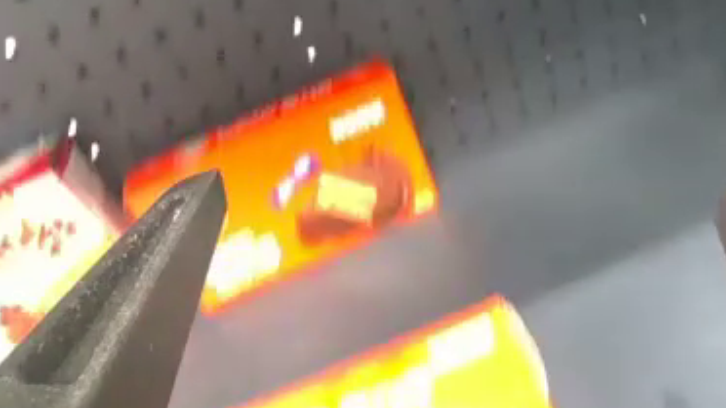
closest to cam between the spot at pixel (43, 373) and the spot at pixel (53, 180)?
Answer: the spot at pixel (43, 373)
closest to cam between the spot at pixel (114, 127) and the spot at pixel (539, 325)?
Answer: the spot at pixel (539, 325)
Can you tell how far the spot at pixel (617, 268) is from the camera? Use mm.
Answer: around 340 mm
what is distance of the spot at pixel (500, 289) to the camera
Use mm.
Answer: around 356 mm
